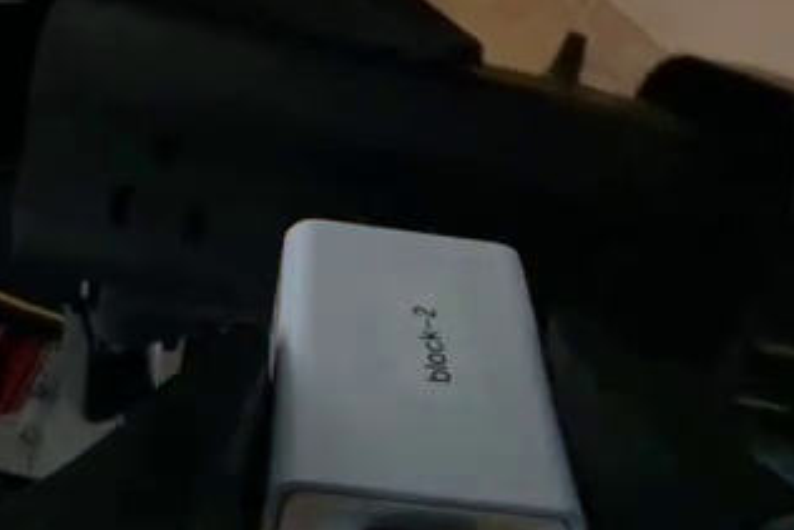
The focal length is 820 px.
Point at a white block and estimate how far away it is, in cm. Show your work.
Position in the image: (408, 408)
Opposite edges: (275, 409), (559, 429)
Apparent size = √((559 − 275)² + (429 − 409)²) = 285 px
True size ≈ 3.1 cm
Depth = focal length × true size / apparent size = 820 × 3.1 / 285 = 8.9 cm
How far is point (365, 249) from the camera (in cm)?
11.1
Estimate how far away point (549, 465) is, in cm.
8.5
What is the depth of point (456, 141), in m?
0.148
